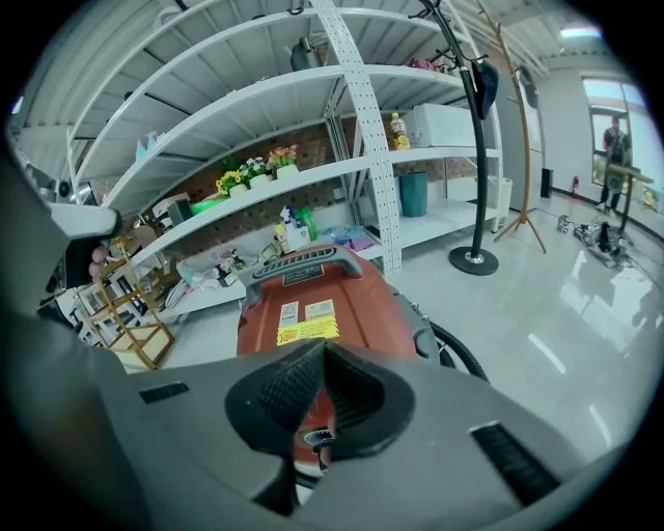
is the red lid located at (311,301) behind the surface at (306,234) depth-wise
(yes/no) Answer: No
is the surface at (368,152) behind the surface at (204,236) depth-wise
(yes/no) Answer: No
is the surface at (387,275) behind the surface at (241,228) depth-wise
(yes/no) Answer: No
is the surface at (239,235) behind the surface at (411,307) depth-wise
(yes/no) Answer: Yes
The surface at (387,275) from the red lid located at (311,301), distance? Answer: 74.9 centimetres
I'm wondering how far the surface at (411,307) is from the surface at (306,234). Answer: 81.2 centimetres
